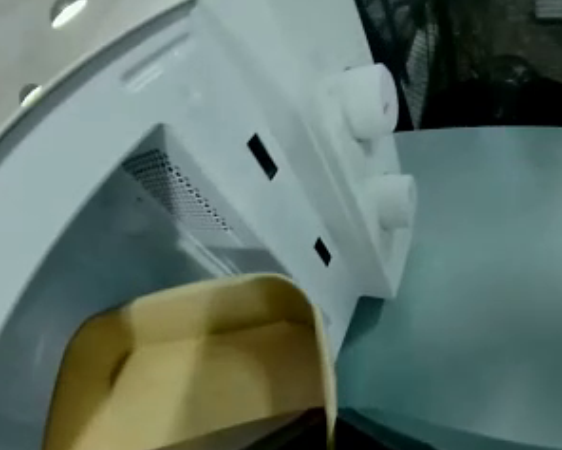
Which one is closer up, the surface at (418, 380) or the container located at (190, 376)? The container located at (190, 376).
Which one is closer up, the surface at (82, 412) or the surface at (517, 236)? The surface at (82, 412).
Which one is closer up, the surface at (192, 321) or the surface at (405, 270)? The surface at (192, 321).
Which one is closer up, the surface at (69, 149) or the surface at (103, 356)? The surface at (69, 149).
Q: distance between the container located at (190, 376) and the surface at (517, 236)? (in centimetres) 30.2cm.
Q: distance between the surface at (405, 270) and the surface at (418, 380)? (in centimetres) 10.9cm.
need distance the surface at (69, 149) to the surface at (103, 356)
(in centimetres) 14.5cm.
